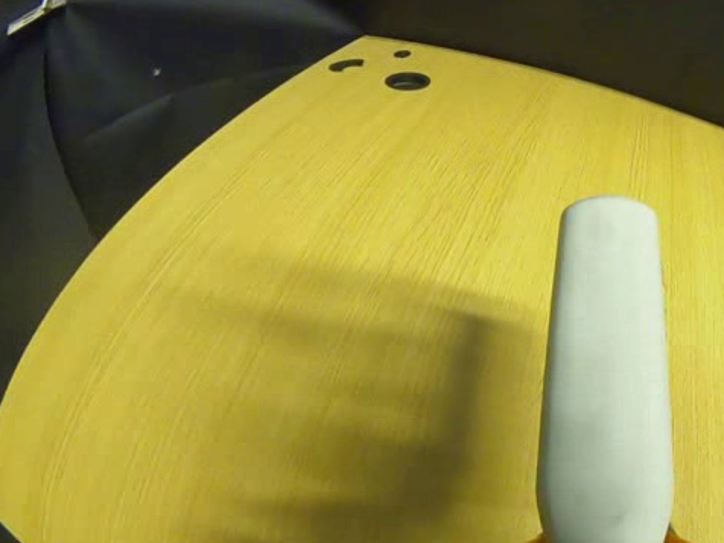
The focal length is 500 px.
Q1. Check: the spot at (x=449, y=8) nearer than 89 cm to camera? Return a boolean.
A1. True

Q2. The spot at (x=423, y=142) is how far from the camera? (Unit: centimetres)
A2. About 46.4 cm.

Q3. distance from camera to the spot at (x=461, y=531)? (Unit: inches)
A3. About 8.5 in.

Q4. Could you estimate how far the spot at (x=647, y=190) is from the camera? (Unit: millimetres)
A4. About 404 mm.

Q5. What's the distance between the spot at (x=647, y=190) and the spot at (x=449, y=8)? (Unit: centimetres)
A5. About 39.9 cm.

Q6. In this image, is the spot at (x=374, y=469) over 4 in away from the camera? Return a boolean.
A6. True

